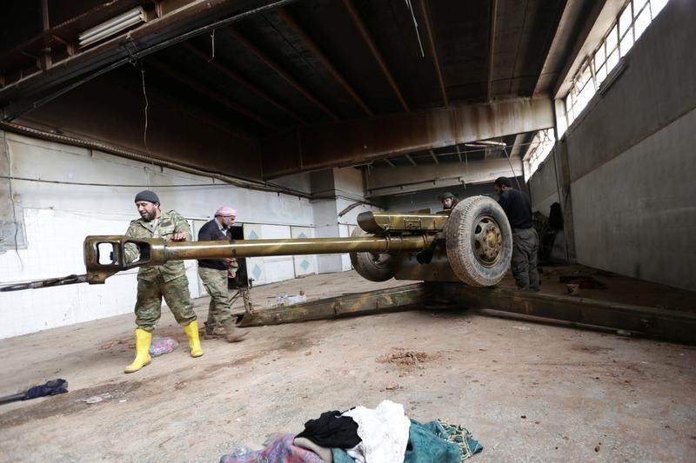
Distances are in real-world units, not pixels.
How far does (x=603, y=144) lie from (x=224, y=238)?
24.1 feet

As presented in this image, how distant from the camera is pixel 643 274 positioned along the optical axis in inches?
230

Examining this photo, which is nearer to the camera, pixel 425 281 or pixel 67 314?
pixel 425 281

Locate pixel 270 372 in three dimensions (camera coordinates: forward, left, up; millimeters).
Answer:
(2979, 643, -1163)

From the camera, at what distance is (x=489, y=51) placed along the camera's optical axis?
293 inches

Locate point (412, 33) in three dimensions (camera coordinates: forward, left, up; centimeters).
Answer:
(676, -121, 372)

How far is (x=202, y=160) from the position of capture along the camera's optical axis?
9.90 metres

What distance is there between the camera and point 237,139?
11094 mm

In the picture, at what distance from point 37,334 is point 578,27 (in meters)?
11.6

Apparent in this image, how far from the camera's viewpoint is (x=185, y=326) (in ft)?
12.4

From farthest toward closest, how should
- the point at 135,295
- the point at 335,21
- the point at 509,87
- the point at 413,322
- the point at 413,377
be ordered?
the point at 509,87 → the point at 135,295 → the point at 335,21 → the point at 413,322 → the point at 413,377

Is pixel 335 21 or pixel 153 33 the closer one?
pixel 153 33

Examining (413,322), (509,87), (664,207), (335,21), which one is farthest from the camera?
(509,87)

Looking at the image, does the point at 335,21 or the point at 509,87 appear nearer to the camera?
the point at 335,21

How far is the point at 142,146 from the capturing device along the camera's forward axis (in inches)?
326

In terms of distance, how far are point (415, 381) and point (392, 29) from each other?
6.30m

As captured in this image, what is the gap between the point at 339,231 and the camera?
16.4 meters

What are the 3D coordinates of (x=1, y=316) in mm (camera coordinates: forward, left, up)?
(5887, 5655, -1391)

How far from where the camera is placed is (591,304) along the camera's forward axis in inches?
127

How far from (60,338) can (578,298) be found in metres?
7.00

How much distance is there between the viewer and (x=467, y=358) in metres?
2.89

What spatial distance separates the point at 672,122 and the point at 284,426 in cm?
585

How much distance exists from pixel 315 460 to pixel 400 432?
390 millimetres
